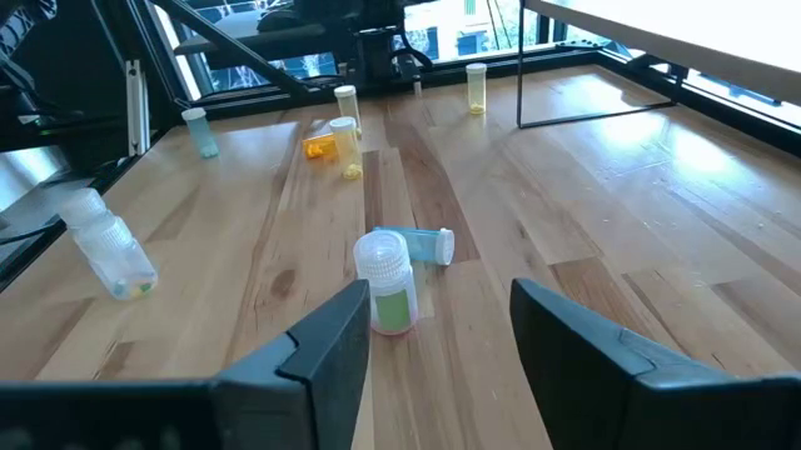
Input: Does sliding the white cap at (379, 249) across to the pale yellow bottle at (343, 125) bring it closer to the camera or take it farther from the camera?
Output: farther
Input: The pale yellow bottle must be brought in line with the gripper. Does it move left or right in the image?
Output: right
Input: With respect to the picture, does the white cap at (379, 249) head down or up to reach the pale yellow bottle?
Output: up
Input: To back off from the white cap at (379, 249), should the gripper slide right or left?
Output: right
